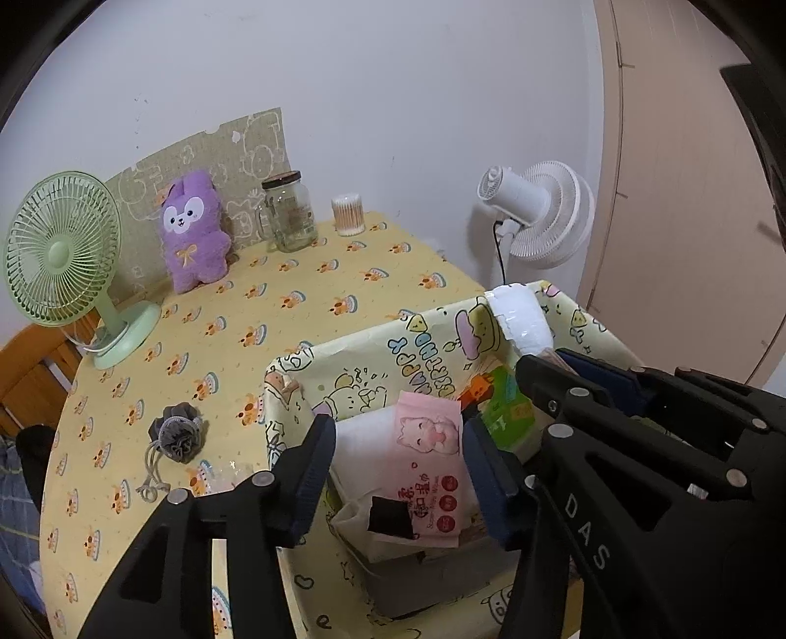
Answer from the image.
When you look at this picture and think about how far things are from the camera, which would you say is nearer, the yellow cartoon-print storage box at (393, 354) or the cotton-swab cup at (349, 215)?
Options: the cotton-swab cup | the yellow cartoon-print storage box
Answer:
the yellow cartoon-print storage box
